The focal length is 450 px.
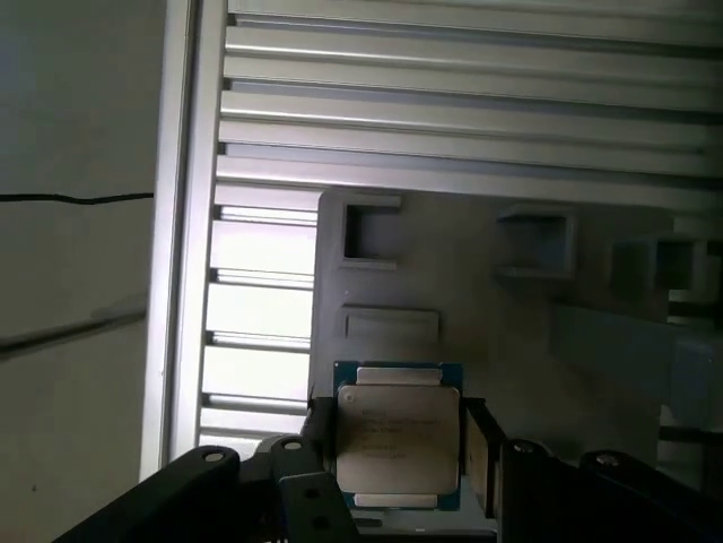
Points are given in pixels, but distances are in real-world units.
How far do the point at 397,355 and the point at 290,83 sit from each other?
181 mm

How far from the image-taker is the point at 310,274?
279 mm

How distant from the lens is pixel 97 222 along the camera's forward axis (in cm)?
111.0

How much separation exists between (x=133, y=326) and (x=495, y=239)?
3.543ft

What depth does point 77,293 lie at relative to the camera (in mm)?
1114

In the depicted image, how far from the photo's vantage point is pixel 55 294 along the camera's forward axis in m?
1.11

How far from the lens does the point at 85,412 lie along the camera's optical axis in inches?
44.15

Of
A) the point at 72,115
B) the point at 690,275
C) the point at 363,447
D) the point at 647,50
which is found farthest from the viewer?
the point at 72,115

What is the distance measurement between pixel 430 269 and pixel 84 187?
3.728 feet

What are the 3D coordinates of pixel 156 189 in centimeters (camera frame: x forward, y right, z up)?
(27.8, -12.9, 5.5)

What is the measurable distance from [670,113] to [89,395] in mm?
1286

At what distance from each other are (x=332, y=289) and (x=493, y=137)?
0.14 m

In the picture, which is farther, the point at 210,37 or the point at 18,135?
the point at 18,135

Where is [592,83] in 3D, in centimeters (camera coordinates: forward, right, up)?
(27.4, 14.3, 12.0)

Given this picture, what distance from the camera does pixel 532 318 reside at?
0.27 metres

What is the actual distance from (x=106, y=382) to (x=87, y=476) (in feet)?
0.81

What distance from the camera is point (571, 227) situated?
232 mm

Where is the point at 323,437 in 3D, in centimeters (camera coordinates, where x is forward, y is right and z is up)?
(13.0, -1.1, -4.6)

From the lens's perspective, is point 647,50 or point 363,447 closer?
point 363,447

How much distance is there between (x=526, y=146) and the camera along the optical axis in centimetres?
27.6

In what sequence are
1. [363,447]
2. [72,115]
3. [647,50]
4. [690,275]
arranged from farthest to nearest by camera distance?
1. [72,115]
2. [647,50]
3. [690,275]
4. [363,447]

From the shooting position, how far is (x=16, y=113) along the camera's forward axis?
1103 millimetres

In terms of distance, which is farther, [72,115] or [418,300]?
[72,115]
